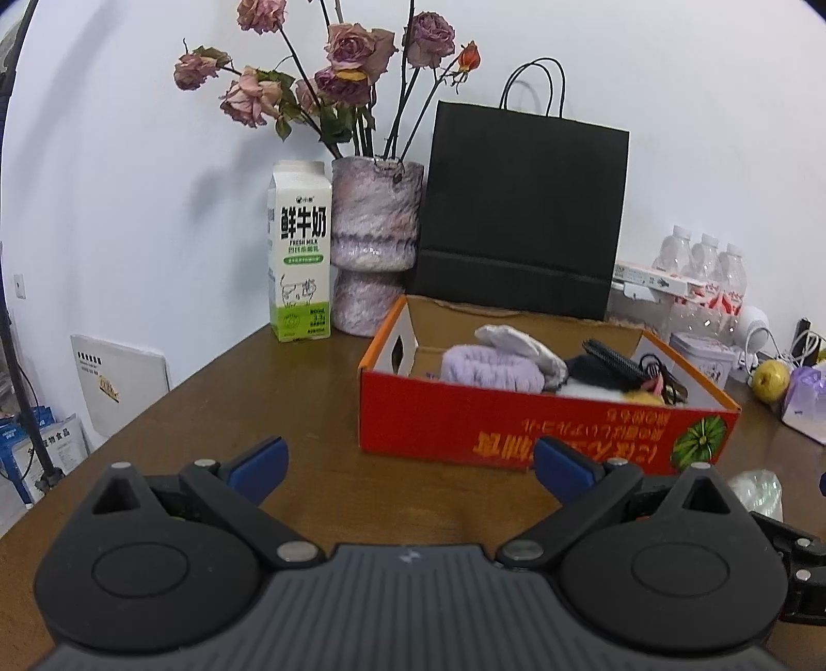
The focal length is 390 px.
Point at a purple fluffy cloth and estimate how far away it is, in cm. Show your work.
Position in the image: (465, 364)
Edge pixels: (441, 361), (543, 374)
Apparent size = sqrt((543 - 441)^2 + (374 - 361)^2) = 103 px
True size ≈ 9.2 cm
Distance = focal length * true size / apparent size = 390 * 9.2 / 103 = 34.8 cm
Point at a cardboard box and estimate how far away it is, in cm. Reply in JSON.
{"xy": [417, 415], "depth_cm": 26.7}
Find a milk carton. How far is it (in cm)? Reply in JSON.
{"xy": [299, 198], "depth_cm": 43.0}
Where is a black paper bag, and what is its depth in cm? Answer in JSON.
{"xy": [520, 218], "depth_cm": 44.6}
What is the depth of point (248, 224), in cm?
61.6
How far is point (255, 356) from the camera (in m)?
0.432
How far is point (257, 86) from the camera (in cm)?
32.5
